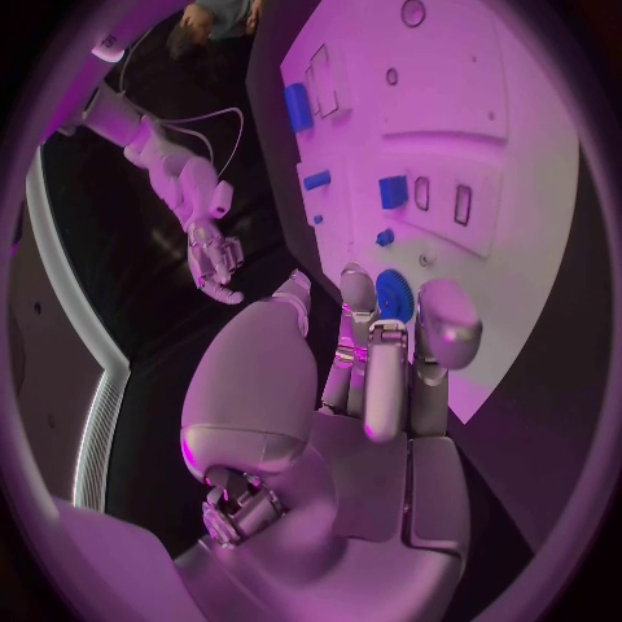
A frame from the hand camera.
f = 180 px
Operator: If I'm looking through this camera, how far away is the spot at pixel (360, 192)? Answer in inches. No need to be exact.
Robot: 8 in.
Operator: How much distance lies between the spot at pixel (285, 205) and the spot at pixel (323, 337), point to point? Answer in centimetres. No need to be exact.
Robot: Close to 54 cm.
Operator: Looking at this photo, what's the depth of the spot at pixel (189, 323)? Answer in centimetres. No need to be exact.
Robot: The depth is 119 cm.
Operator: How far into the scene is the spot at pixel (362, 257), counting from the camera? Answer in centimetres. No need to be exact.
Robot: Close to 25 cm.
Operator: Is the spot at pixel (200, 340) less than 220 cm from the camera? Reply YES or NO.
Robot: YES
